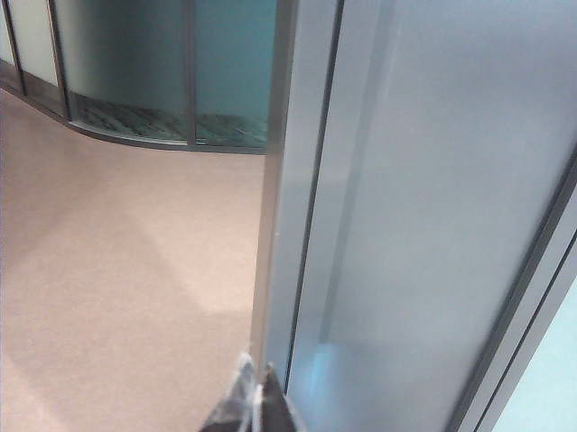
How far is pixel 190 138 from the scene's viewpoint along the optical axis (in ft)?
8.497

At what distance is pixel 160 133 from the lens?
2.566 m

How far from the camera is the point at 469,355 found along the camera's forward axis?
18.05 inches

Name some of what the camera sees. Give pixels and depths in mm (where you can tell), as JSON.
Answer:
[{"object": "curved glass partition", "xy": [153, 63]}, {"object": "grey metal pillar", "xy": [423, 226], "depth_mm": 354}]

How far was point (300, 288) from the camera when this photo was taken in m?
0.357

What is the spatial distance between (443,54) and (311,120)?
102 millimetres

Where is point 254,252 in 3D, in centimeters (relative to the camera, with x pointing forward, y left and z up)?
(171.6, 14.4, -15.5)

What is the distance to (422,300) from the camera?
0.399 m

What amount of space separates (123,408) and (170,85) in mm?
1867

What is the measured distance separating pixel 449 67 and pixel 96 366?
4.043ft

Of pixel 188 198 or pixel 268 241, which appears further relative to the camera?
pixel 188 198

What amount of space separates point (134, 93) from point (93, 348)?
1.682 metres

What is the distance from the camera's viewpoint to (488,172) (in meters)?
0.339

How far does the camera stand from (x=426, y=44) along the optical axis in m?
0.277

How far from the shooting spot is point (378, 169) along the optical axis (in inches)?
12.46

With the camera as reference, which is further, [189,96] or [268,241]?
[189,96]

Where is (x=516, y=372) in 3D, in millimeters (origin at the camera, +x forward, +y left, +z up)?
(477, -266, -184)

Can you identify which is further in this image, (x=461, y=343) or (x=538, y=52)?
(x=461, y=343)
